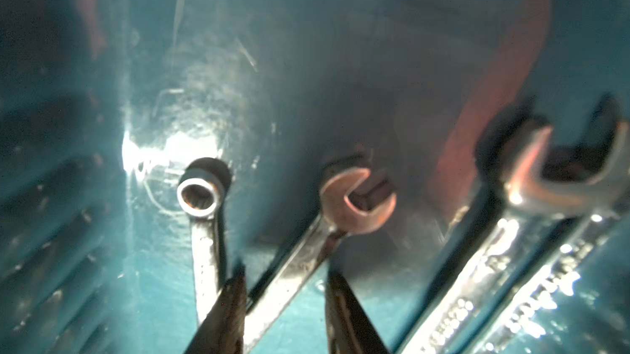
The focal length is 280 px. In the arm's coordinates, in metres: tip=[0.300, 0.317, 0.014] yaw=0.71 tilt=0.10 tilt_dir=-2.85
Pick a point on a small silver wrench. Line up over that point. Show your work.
Small silver wrench: pixel (357, 205)
Going straight down, the gripper lands at: (283, 296)
Error right in the picture ≈ 0.021 m
Error up in the picture ≈ 0.038 m
Picture right, in the arm's axes = (cos(yaw), sin(yaw)) = (cos(0.71), sin(0.71)) = (0.758, 0.652)
Picture up, in the arm's axes = (-sin(yaw), cos(yaw)) = (-0.652, 0.758)
Move = error right × picture right + error up × picture up = 0.021 × (0.758, 0.652) + 0.038 × (-0.652, 0.758) = (-0.009, 0.042) m
Target = tip + move = (0.300, 0.317) + (-0.009, 0.042) = (0.291, 0.359) m
Distance to move = √((-0.009)² + 0.042²) = 0.043 m
Lined up already (within 0.02 m)? 0.043 ≥ 0.02, so no
